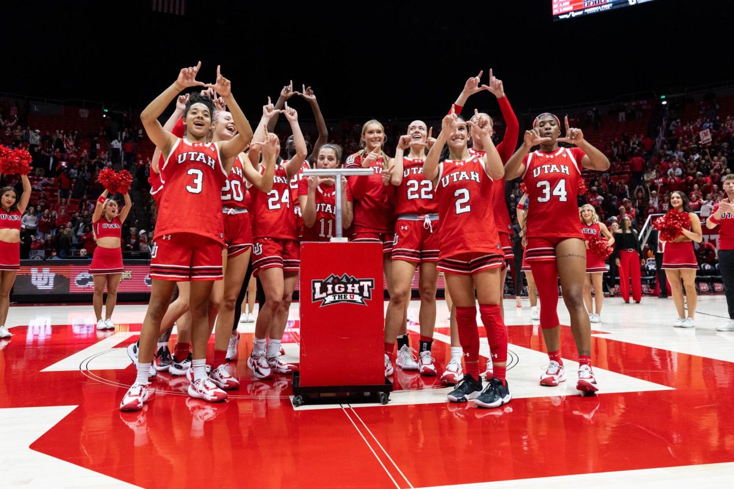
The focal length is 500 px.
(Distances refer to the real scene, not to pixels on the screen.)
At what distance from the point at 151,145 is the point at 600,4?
1798 cm

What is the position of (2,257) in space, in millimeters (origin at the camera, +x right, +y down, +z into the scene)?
(-4864, 167, 6711)

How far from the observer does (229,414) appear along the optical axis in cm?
320

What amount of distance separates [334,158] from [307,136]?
61.1 feet

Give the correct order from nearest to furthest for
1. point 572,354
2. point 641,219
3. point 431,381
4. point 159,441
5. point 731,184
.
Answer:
1. point 159,441
2. point 431,381
3. point 572,354
4. point 731,184
5. point 641,219

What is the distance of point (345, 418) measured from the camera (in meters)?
3.09

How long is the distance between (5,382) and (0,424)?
4.39 feet

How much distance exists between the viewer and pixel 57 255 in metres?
13.4

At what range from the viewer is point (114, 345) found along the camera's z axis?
6.07 metres

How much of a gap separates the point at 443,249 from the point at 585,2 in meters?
18.1

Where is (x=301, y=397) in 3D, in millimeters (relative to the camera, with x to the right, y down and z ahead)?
(-443, 1027, 3389)

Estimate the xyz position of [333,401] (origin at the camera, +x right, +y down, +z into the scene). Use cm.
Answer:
(-23, 109, 347)

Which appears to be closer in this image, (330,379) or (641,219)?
(330,379)

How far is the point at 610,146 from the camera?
21078 millimetres

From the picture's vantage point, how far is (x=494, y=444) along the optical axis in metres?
2.58

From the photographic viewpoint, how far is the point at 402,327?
464cm

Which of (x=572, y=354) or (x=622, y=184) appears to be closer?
(x=572, y=354)

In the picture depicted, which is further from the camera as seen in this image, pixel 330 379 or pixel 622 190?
pixel 622 190

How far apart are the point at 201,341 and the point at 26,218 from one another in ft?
45.8

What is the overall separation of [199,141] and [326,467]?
2460mm

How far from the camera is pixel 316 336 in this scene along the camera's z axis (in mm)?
3404

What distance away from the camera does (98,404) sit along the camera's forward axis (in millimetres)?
3451

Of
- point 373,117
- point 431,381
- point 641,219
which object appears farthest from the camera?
point 373,117
